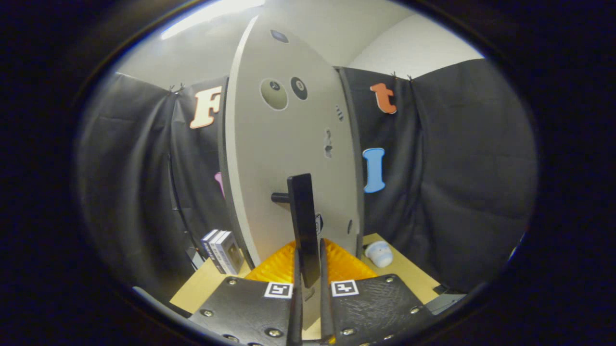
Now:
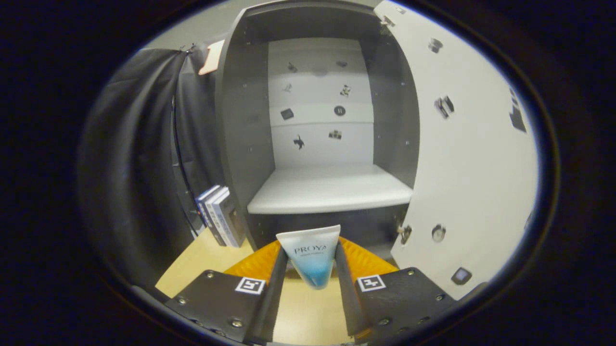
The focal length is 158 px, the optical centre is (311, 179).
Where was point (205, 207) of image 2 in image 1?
[209, 246]
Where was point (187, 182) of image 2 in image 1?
[186, 224]
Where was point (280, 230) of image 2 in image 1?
hidden
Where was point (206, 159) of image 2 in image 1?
[202, 207]
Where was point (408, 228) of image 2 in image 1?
hidden
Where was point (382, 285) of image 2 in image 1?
on the gripper
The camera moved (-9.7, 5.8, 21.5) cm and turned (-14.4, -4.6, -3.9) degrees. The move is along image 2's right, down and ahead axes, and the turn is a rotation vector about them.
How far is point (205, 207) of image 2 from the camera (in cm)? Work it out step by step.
In image 1: (209, 246)
Lens distortion: too large to triangulate
Estimated depth ≈ 45.2 cm
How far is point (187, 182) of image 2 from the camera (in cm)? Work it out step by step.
In image 1: (186, 224)
Lens distortion: too large to triangulate
Estimated depth ≈ 63.9 cm
